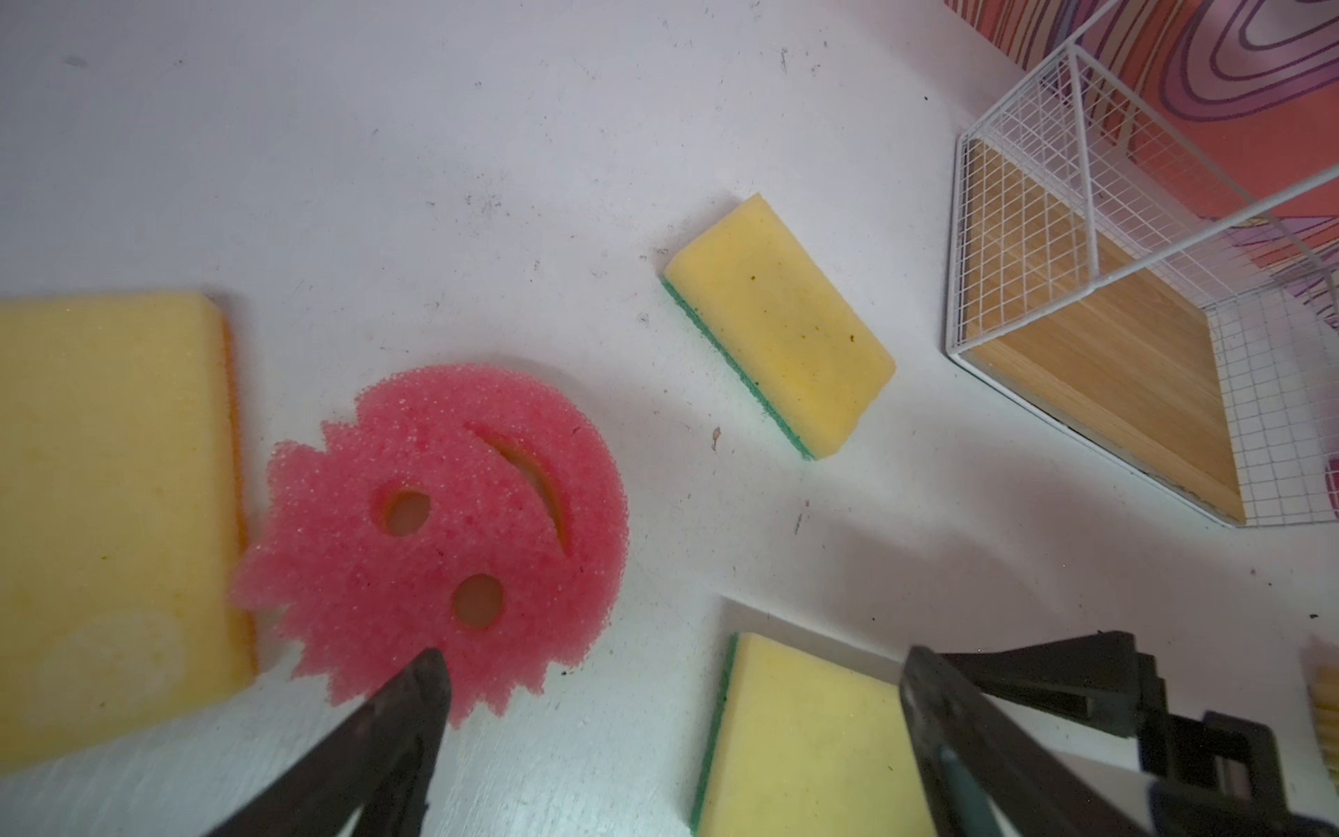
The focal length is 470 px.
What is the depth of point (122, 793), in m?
0.12
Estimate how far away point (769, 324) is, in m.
0.22
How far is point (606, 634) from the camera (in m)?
0.18
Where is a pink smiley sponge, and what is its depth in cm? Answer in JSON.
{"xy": [490, 579], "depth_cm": 14.2}
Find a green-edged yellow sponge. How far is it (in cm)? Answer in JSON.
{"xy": [811, 762], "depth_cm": 17.6}
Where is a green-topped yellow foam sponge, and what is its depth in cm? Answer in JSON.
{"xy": [746, 280], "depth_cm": 22.6}
